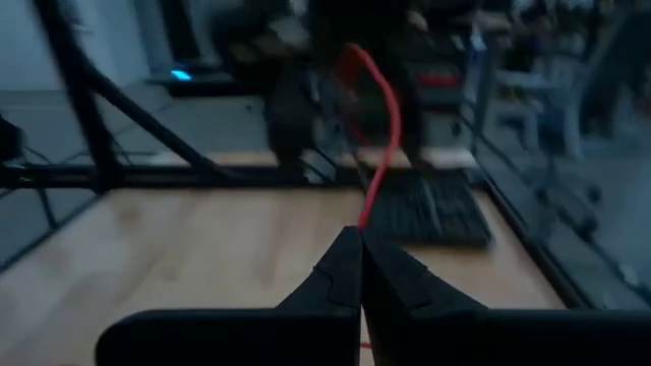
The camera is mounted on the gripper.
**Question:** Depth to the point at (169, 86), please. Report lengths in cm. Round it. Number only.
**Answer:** 99

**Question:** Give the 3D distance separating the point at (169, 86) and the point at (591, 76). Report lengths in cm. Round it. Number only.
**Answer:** 178

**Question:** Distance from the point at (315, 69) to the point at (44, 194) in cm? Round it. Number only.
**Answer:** 69

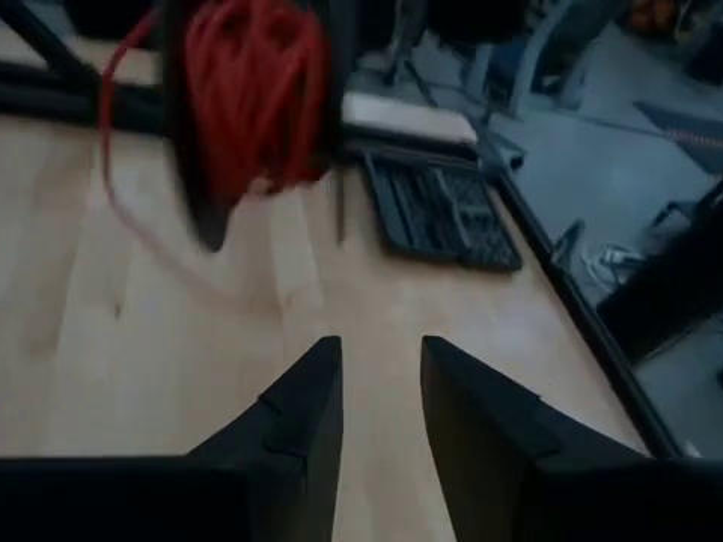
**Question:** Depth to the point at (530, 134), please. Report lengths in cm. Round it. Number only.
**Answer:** 294

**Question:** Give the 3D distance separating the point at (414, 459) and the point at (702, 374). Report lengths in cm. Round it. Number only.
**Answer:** 201

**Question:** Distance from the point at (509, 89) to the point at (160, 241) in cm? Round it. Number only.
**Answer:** 181

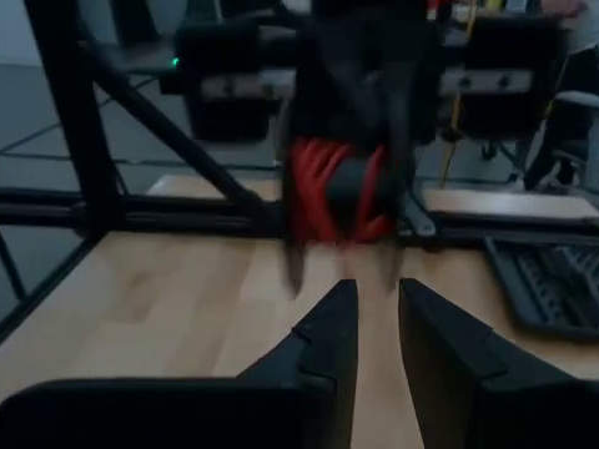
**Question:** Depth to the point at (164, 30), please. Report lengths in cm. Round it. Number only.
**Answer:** 533

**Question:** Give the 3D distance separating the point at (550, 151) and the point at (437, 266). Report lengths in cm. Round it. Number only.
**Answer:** 203

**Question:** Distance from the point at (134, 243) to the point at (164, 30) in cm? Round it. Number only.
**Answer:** 560

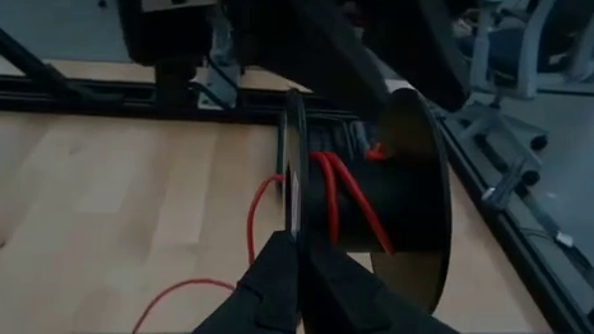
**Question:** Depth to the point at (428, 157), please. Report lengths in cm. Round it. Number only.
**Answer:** 13

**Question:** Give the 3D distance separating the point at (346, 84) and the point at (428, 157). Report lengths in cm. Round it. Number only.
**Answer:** 5

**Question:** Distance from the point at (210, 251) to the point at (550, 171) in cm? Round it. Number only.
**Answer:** 213

